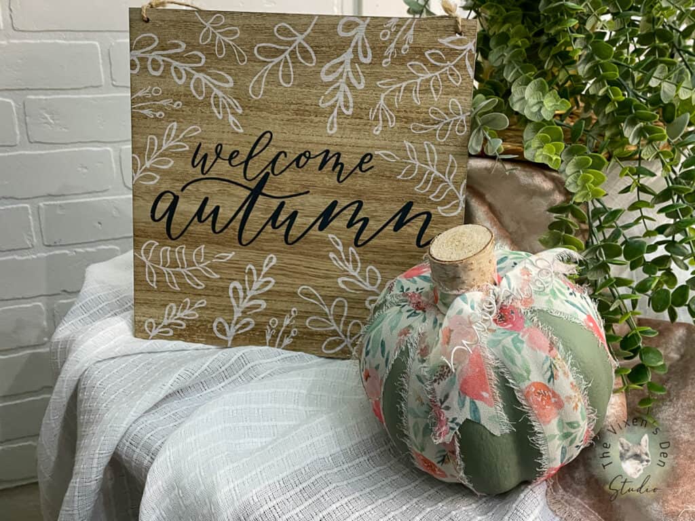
From the square wood plaque @ (288, 167) to pixel (385, 257) it is 101 mm.
The camera sees pixel (48, 11) at a depth of 1021 mm.
The depth at the square wood plaque is 774 mm.
The green painted pumpkin @ (489, 372) is at a depth of 595 mm.
The camera sees pixel (385, 257) at a depth of 773 mm.
